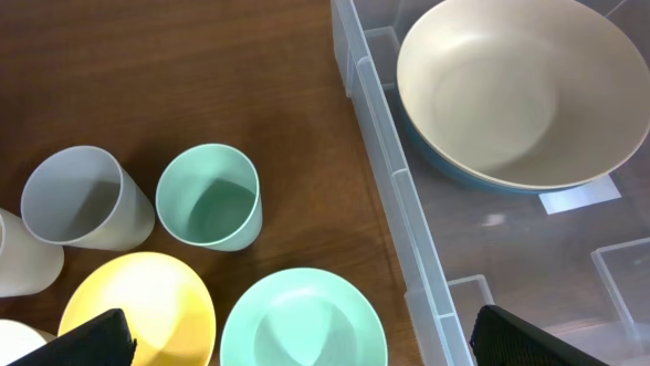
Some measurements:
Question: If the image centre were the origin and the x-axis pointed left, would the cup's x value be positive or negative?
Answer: Positive

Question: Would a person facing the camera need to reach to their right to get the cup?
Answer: Yes

